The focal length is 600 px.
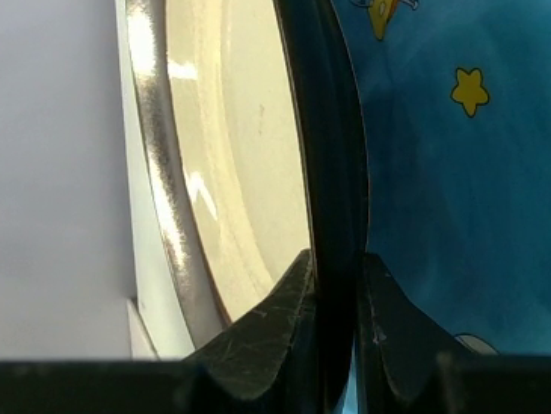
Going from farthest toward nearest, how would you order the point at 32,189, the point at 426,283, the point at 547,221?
the point at 32,189 → the point at 426,283 → the point at 547,221

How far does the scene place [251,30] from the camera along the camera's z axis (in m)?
0.210

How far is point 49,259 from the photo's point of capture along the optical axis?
2.379 feet

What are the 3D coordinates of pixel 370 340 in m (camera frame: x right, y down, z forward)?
(0.015, 0.021, 0.092)

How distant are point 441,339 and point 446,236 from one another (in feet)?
0.294

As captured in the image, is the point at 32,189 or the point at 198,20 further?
the point at 32,189

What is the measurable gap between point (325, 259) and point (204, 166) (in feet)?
0.550

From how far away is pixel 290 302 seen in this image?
0.106 metres

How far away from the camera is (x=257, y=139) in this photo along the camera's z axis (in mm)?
224

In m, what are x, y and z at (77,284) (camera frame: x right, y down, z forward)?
(-0.238, 0.094, 0.754)

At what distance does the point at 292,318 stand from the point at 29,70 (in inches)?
24.26

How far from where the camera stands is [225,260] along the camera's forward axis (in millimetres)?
272

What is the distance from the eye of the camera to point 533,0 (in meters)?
0.130

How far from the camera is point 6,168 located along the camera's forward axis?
0.667 meters

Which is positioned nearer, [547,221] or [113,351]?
[547,221]

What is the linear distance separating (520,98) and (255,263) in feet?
0.455

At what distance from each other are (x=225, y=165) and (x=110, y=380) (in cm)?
22.8

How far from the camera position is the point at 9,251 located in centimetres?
70.3

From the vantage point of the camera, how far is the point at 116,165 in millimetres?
713

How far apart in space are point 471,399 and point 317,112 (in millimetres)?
86

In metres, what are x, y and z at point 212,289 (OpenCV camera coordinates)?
(-0.028, 0.037, 0.274)

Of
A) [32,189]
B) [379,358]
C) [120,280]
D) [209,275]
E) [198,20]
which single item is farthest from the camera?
[120,280]
